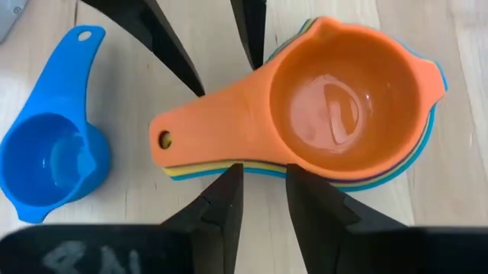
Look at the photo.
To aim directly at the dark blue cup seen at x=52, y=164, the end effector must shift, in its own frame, down.
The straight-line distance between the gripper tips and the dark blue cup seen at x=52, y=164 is 16.8 cm.
